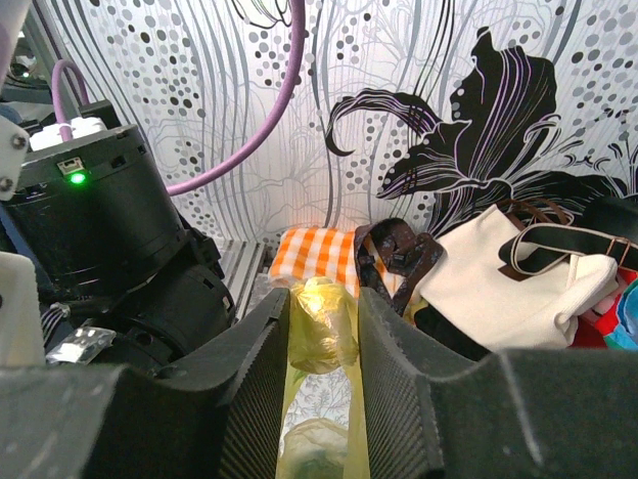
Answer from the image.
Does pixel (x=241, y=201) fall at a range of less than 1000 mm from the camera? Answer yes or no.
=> Yes.
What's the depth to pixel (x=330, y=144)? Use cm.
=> Roughly 69.3 cm.
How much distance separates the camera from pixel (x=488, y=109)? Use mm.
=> Roughly 607 mm.
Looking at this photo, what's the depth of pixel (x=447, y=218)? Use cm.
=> Roughly 77.9 cm.
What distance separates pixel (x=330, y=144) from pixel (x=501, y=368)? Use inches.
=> Roughly 26.8 in.
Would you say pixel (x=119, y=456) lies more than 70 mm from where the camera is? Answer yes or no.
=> No.
